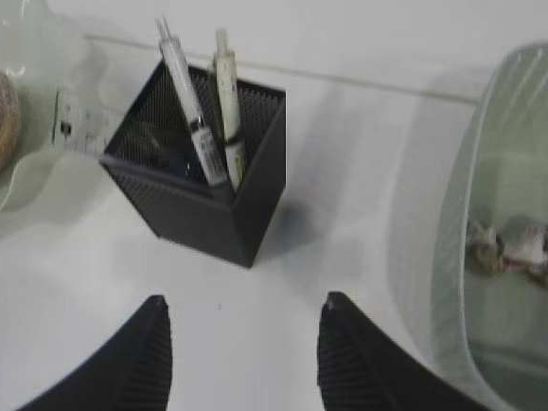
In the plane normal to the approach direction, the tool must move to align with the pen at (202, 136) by 0.018 m left and 0.009 m up.
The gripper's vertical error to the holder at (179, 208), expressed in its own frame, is 0.027 m down.
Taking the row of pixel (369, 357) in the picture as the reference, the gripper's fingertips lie above it.
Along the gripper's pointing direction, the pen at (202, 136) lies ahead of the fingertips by 0.130 m.
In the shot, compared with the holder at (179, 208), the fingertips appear lower.
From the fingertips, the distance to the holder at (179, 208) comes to 0.129 m.
